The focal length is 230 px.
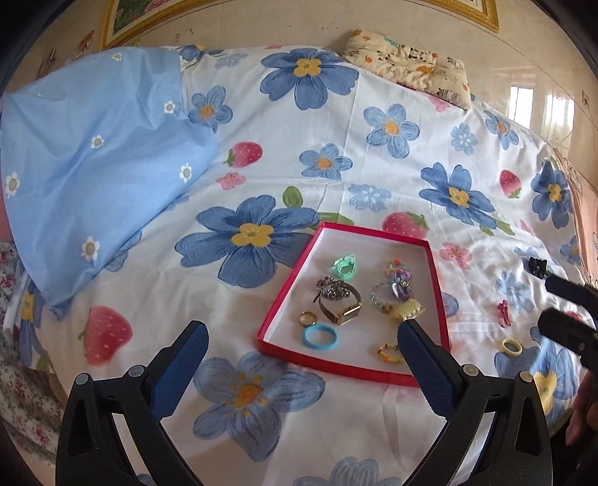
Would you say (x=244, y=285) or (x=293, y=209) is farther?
(x=293, y=209)

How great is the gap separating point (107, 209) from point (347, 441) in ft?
1.77

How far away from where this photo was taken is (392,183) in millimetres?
600

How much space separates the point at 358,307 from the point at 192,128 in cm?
68.2

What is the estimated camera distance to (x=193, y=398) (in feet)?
0.62

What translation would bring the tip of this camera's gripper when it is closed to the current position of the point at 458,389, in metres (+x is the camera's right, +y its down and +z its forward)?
(0.053, 0.010, -0.076)

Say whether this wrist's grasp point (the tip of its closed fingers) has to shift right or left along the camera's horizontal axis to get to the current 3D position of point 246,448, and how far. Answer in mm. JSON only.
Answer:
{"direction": "left", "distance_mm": 53}

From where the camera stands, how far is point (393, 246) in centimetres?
42.1

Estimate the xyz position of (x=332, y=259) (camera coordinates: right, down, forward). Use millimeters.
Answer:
(51, 6, 390)

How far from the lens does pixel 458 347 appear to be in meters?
0.23

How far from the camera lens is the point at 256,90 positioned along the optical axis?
0.54 meters

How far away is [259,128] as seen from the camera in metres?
0.60

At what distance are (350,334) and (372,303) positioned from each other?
65mm

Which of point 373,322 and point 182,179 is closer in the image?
point 373,322

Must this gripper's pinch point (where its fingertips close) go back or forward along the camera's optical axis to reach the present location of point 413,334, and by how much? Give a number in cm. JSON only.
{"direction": "back", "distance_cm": 3.9}

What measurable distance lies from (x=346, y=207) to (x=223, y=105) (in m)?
0.50

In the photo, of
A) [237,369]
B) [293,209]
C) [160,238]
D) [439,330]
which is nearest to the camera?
[237,369]

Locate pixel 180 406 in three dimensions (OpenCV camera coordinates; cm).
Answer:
(-13.0, 16.0, 18.1)

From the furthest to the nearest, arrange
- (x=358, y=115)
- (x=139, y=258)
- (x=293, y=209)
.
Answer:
1. (x=358, y=115)
2. (x=293, y=209)
3. (x=139, y=258)

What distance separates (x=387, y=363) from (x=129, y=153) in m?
0.68

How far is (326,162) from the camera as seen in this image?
1.998ft

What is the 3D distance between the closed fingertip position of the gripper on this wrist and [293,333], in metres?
0.15

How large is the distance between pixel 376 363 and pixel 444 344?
0.09m

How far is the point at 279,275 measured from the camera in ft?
1.14

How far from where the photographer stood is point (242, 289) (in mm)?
318

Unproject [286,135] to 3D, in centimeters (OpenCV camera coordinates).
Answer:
(-4.7, -35.1, 60.4)

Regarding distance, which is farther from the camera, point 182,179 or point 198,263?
point 182,179
